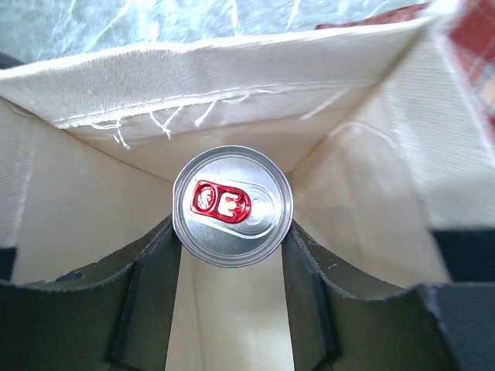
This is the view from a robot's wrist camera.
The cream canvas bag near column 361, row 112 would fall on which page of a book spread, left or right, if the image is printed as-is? right
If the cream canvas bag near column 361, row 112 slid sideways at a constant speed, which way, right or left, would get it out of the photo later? left
